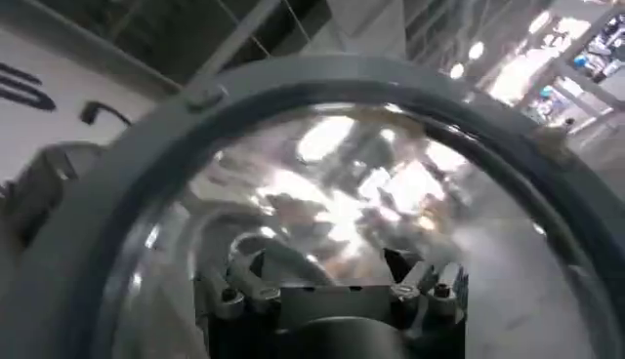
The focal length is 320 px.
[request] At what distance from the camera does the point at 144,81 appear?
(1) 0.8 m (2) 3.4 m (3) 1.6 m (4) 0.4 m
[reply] 2
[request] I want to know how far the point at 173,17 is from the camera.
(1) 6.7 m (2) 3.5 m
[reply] 2
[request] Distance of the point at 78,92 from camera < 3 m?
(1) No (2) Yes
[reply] 2
